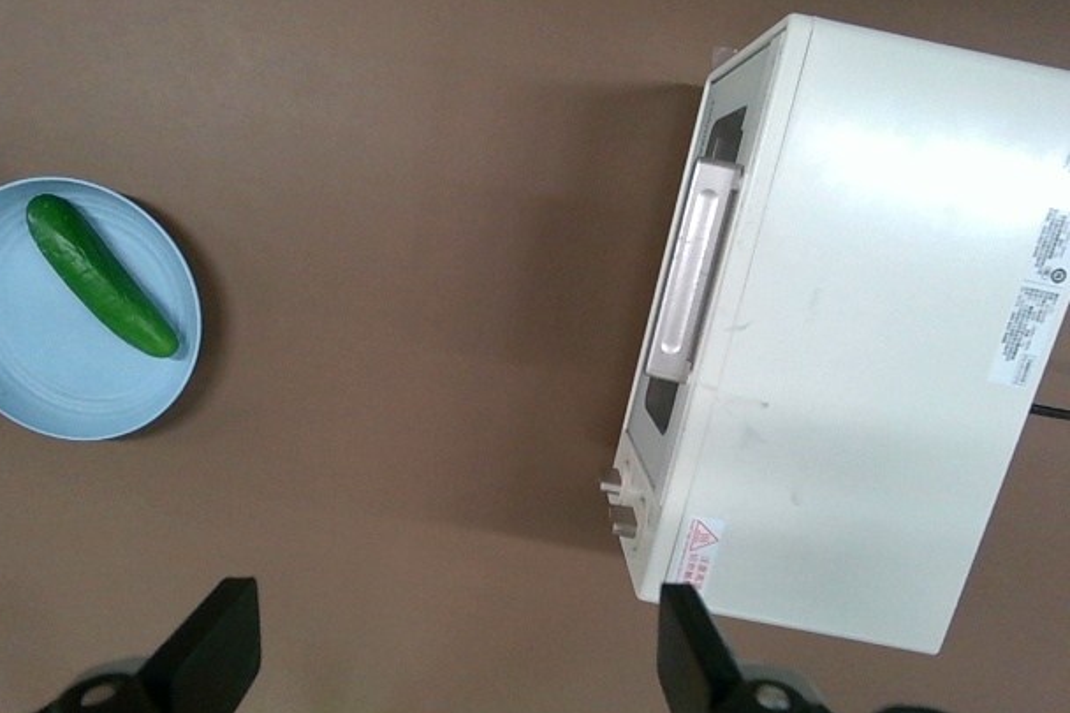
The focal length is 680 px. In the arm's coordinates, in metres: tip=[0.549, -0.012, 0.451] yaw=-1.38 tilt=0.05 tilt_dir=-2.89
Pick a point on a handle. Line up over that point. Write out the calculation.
Handle: at (715, 176)
Where the gripper would land: (504, 317)
Gap right in the picture ≈ 0.129 m
Gap up in the picture ≈ 0.104 m
Picture right, in the arm's axes = (cos(yaw), sin(yaw)) = (cos(-1.38), sin(-1.38)) = (0.190, -0.982)
Picture up, in the arm's axes = (-sin(yaw), cos(yaw)) = (0.982, 0.190)
Move = gap right × picture right + gap up × picture up = 0.129 × (0.190, -0.982) + 0.104 × (0.982, 0.190) = (0.127, -0.107) m
Target = tip + move = (0.549, -0.012) + (0.127, -0.107) = (0.676, -0.119) m
Distance to move = √(0.127² + (-0.107)²) = 0.166 m
Already lined up (within 0.02 m)? 0.166 ≥ 0.02, so no
